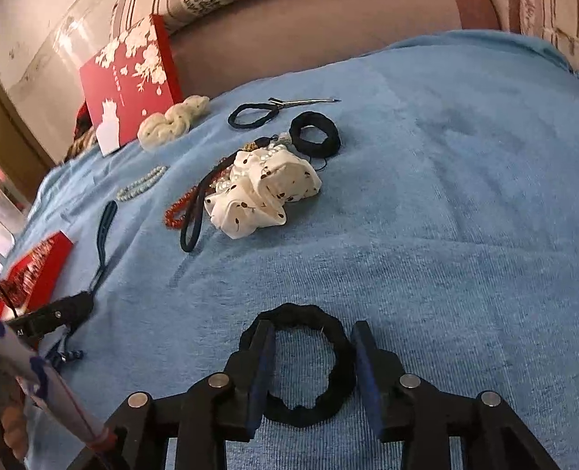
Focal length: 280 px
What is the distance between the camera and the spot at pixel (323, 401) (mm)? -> Roughly 97 mm.
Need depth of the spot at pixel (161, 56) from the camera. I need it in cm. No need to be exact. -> 38 cm.
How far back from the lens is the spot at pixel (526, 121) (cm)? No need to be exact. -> Maybe 15 cm.
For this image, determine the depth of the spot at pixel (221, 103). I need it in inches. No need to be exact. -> 16 in or so.
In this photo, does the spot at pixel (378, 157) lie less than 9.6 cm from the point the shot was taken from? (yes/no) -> No
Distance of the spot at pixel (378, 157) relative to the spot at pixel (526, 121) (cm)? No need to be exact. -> They're about 15 cm apart.
